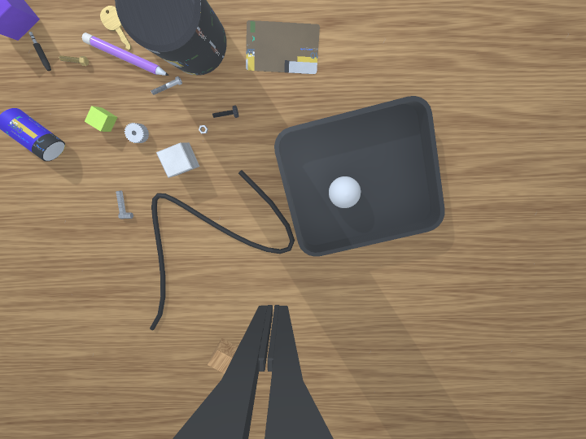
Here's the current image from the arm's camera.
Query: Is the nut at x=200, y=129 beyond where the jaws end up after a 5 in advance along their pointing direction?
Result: yes
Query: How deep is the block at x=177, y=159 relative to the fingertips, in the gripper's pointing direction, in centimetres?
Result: 25.6 cm
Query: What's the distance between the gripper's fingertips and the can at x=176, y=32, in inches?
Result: 10.2 in
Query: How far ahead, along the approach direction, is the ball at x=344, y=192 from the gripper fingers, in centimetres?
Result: 24.6 cm
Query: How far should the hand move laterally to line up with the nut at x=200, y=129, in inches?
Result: left by 4.4 in
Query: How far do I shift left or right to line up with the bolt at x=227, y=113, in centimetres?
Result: left by 7.6 cm
